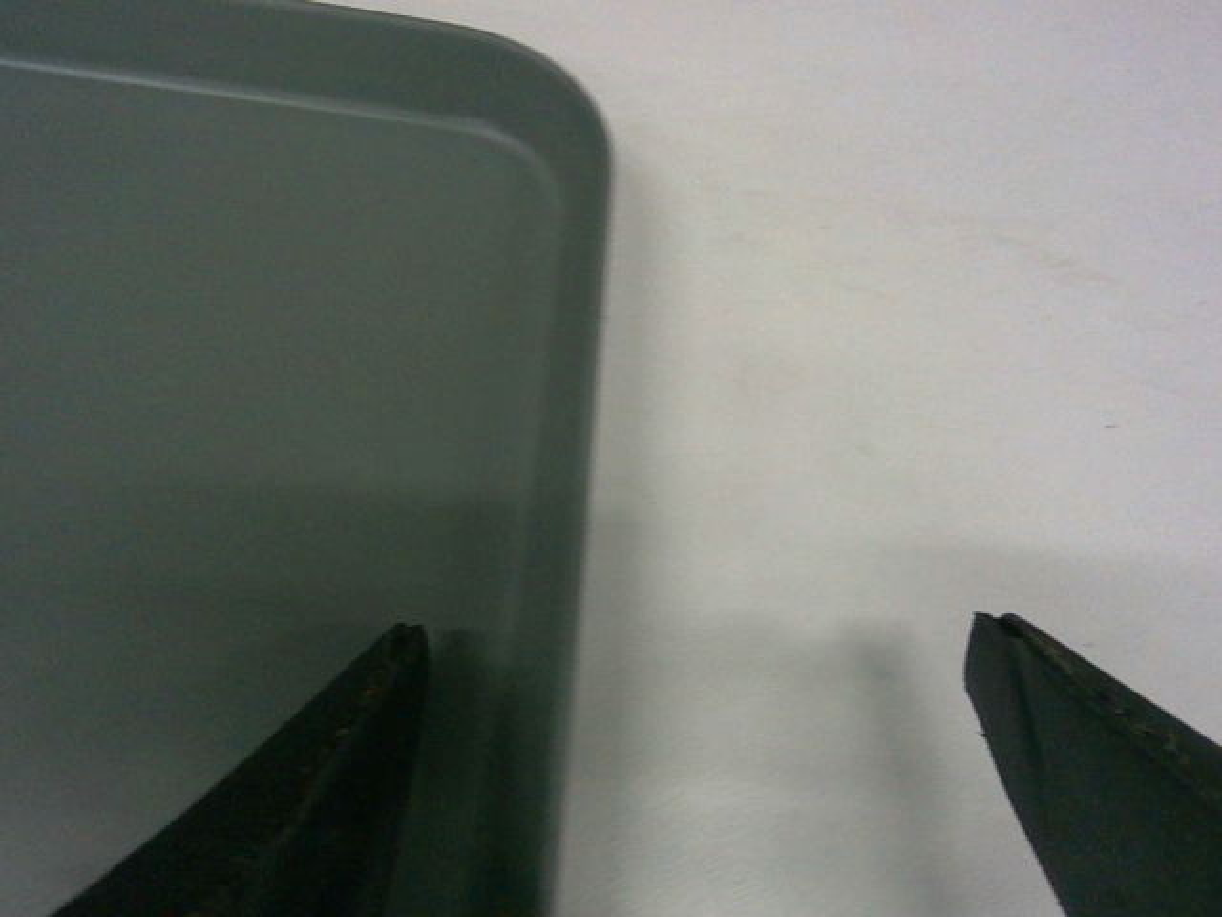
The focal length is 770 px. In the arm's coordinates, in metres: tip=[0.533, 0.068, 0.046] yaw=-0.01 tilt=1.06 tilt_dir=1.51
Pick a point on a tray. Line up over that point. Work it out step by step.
Tray: pixel (249, 287)
Going straight down, the gripper lands at: (676, 677)
Offset right in the image ≈ -0.076 m
Offset up in the image ≈ 0.062 m
Image right, in the arm's axes = (cos(yaw), sin(yaw)) = (cos(-0.01), sin(-0.01)) = (1.000, -0.010)
Image up, in the arm's axes = (-sin(yaw), cos(yaw)) = (0.010, 1.000)
Move = offset right · image right + offset up · image up = -0.076 · (1.000, -0.010) + 0.062 · (0.010, 1.000) = (-0.075, 0.063) m
Goal = tip + move = (0.533, 0.068) + (-0.075, 0.063) = (0.458, 0.131) m
Distance to move = √((-0.075)² + 0.063²) = 0.098 m
Lined up before the move (within 0.02 m)? 0.098 ≥ 0.02, so no
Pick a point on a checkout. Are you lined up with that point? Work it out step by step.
Checkout: pixel (898, 287)
Going straight down, the gripper lands at: (676, 677)
Offset right in the image ≈ 0.047 m
Offset up in the image ≈ 0.083 m
Image right, in the arm's axes = (cos(yaw), sin(yaw)) = (cos(-0.01), sin(-0.01)) = (1.000, -0.010)
Image up, in the arm's axes = (-sin(yaw), cos(yaw)) = (0.010, 1.000)
Move = offset right · image right + offset up · image up = 0.047 · (1.000, -0.010) + 0.083 · (0.010, 1.000) = (0.048, 0.083) m
Goal = tip + move = (0.533, 0.068) + (0.048, 0.083) = (0.581, 0.151) m
Distance to move = √(0.048² + 0.083²) = 0.096 m
Lined up (within 0.02 m)? 0.096 ≥ 0.02, so no
